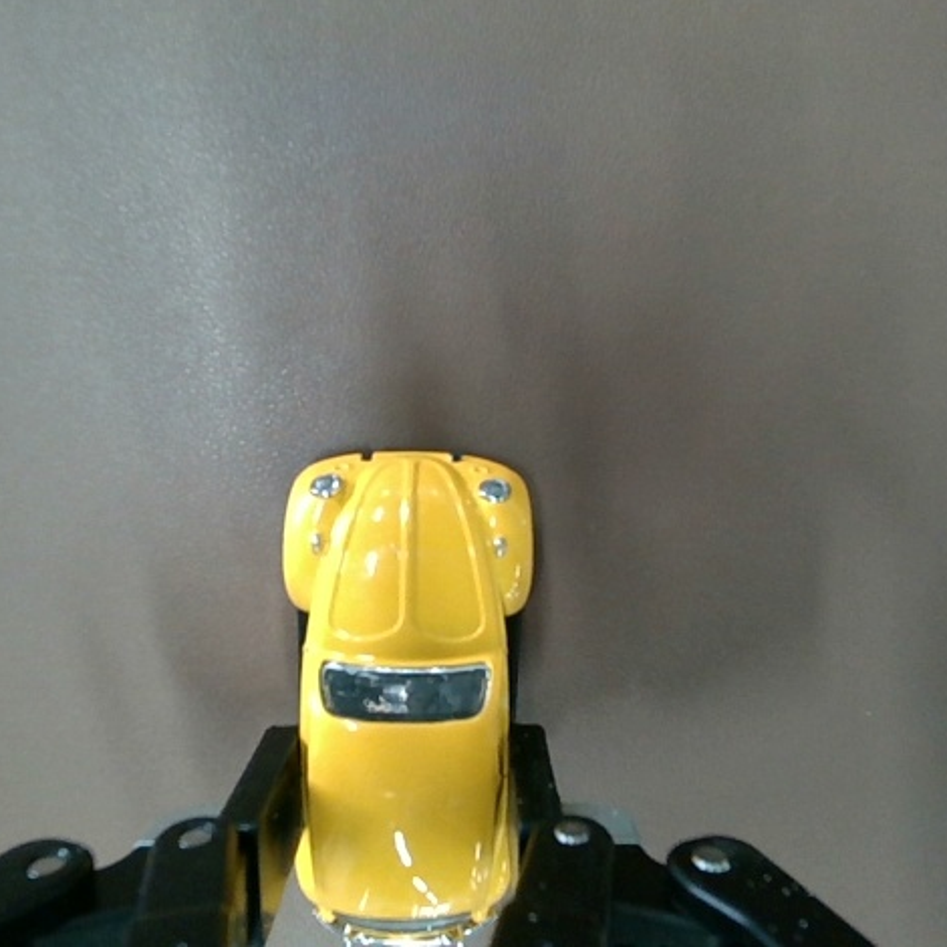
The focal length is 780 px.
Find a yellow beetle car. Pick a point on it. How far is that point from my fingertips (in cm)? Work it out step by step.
Where the fingertips would meet: pixel (402, 767), depth ≈ 16.4 cm
Yellow beetle car: pixel (408, 543), depth ≈ 13.4 cm
Forward = object depth − fingertip depth = 13.4 − 16.4 = -3.0 cm
Right of the fingertips ≈ 0.3 cm
Down from the fingertips ≈ -5.0 cm
Straight-line distance = √(forward² + right² + down²) = √((-3.0)² + 0.3² + (-5.0)²) = 5.8 cm
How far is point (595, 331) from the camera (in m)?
0.147
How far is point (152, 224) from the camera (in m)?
0.140
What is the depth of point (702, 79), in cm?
13.8
